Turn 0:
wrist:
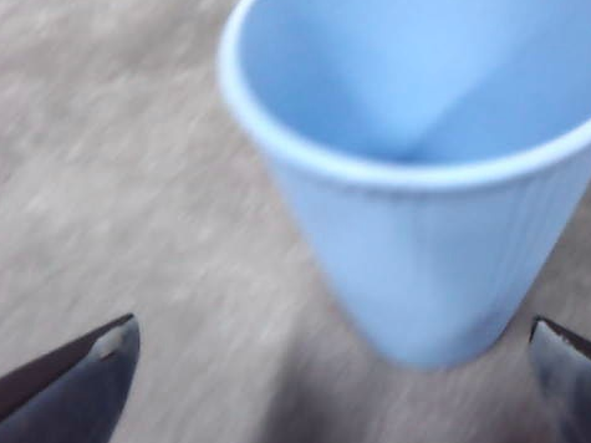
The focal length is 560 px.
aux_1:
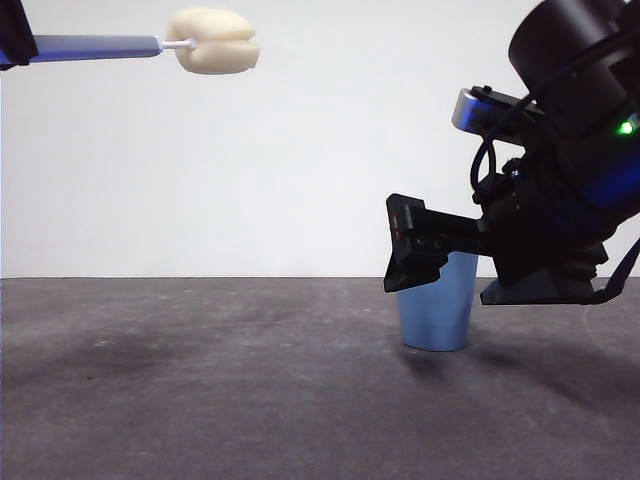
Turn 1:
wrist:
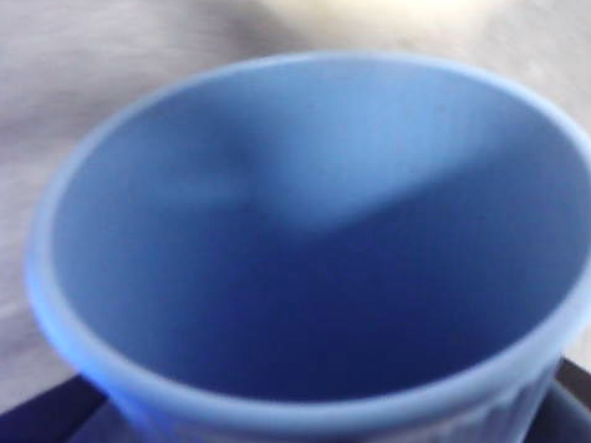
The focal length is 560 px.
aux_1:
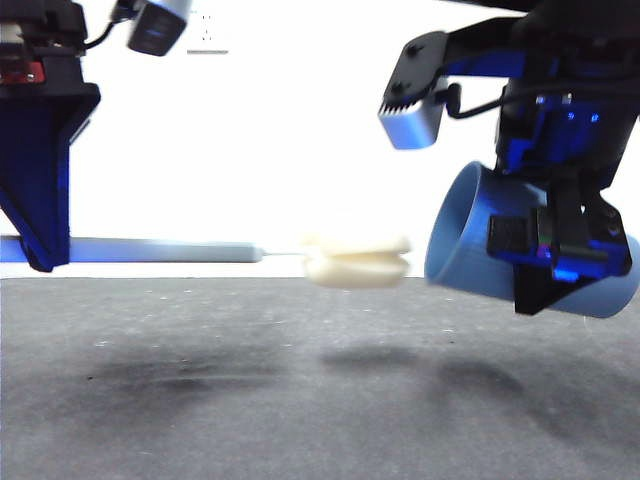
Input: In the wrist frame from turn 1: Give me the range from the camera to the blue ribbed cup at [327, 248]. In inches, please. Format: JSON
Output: {"value_in": 4.9}
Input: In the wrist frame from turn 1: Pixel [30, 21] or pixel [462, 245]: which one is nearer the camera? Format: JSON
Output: {"value": "pixel [462, 245]"}
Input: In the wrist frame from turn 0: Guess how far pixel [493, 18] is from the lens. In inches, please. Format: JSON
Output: {"value_in": 5.3}
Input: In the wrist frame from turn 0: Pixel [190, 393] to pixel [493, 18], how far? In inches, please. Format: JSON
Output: {"value_in": 5.7}
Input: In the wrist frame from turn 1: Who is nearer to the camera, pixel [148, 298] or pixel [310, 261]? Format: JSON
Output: {"value": "pixel [148, 298]"}
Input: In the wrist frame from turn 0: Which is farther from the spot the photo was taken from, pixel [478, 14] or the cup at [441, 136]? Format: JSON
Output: {"value": "cup at [441, 136]"}
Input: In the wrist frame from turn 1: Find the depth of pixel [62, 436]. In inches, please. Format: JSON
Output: {"value_in": 2.7}
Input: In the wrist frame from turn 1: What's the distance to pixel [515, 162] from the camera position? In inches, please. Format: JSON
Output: {"value_in": 3.6}
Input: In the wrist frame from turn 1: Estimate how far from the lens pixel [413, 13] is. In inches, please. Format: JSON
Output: {"value_in": 9.0}
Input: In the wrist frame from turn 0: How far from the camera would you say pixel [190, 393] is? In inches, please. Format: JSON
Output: {"value_in": 7.4}
